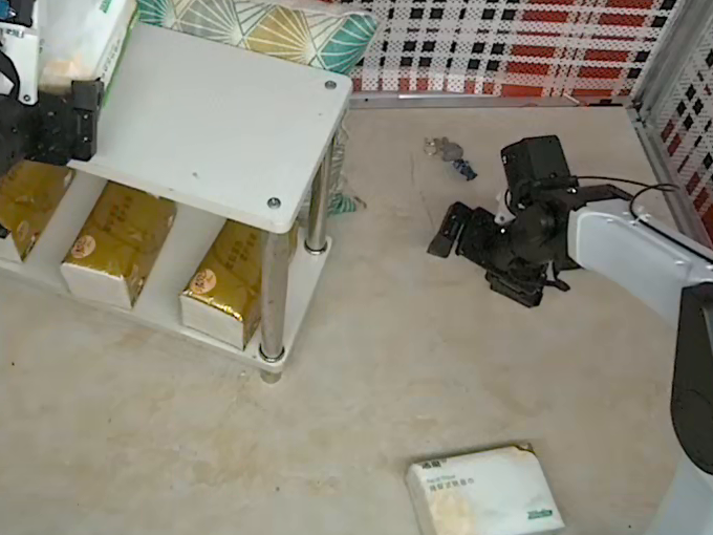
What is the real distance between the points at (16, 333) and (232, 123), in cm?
44.8
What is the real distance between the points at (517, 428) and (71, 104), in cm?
64.2
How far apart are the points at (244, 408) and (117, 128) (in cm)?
38.9
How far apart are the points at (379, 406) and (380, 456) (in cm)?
6.1
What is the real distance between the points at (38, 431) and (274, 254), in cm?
39.4
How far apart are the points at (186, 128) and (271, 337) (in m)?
0.276
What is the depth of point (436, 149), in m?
1.169
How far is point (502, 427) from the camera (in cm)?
90.2
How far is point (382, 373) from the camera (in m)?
0.947
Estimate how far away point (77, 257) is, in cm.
88.6
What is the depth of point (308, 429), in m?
0.907
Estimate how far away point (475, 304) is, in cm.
100.2
